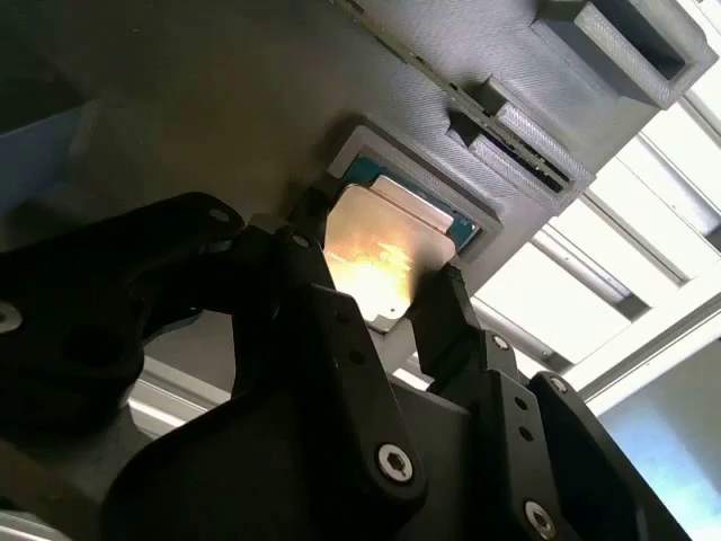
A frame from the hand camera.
Distance of pixel [537, 437] relative to pixel [391, 149], in m? Round it. Number only. Answer: 0.09
How much distance separates the camera from pixel [452, 234], in m? Round it. Number only. Answer: 0.15
Distance from camera: which is greater, pixel [309, 195] or pixel [554, 351]? Answer: pixel [554, 351]
Which of pixel [675, 265] and pixel [537, 437] is the camera farther from? Answer: pixel [675, 265]
How far is pixel [675, 265] to pixel [309, 195], in m? Round it. Number only. Answer: 0.15
Work out how far pixel [497, 442] is from the camera's viewpoint. (in m) Round it. Number only. Answer: 0.08
Give me the depth of pixel [391, 149]. (in m) Round it. Number only. Answer: 0.13
How far is pixel [452, 234] from pixel [554, 351], in m? Round it. Number only. Answer: 0.09
